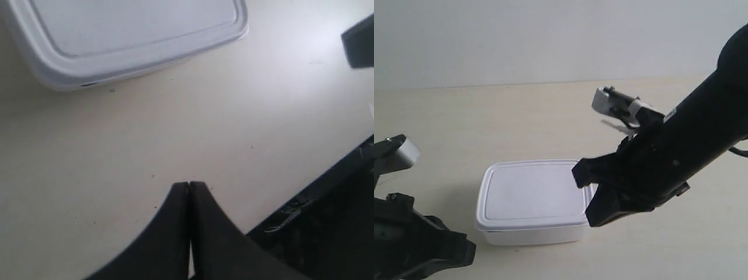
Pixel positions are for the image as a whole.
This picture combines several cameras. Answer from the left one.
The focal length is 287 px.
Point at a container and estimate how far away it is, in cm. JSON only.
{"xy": [134, 35], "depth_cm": 20.5}
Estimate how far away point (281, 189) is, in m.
0.34
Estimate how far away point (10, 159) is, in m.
0.21
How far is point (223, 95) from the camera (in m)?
0.32
